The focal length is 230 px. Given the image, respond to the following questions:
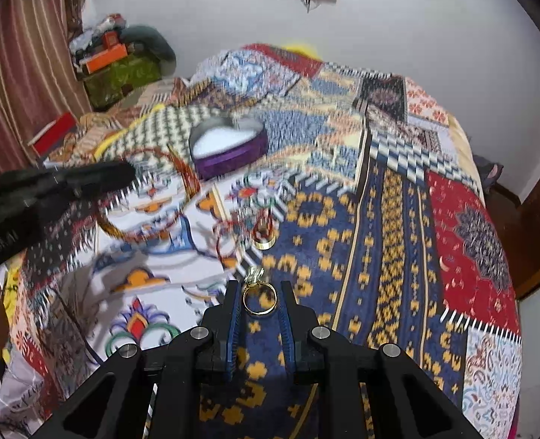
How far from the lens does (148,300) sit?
0.395 ft

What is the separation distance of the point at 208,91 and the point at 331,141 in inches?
14.40

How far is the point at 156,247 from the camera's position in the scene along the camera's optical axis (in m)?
0.158

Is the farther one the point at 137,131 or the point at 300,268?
the point at 137,131

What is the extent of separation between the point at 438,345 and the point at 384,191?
0.158 meters

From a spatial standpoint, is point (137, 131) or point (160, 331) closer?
point (160, 331)

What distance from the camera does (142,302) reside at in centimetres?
11.9

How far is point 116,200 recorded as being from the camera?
235mm

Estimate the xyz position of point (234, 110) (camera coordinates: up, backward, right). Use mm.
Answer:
(215, -418, -66)

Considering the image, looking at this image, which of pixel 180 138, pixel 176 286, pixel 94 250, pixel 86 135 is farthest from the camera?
pixel 86 135

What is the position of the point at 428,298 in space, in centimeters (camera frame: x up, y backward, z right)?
(-5.7, -13.7, 12.0)

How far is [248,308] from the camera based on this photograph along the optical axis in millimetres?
124

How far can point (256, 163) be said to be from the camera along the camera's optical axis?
0.272 m

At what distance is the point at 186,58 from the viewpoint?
51.33 inches

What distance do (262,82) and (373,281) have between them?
53.9 centimetres

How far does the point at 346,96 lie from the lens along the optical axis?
0.573 m

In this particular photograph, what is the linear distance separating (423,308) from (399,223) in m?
0.087

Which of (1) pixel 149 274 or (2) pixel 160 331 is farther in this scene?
(1) pixel 149 274

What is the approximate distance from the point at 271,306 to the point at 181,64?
1.836 metres

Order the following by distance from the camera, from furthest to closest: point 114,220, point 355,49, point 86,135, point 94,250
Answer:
point 355,49
point 86,135
point 114,220
point 94,250

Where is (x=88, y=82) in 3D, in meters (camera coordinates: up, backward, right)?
(1.012, -1.051, -1.268)

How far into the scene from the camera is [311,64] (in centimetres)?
64.8

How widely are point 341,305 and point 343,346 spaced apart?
2.33 inches
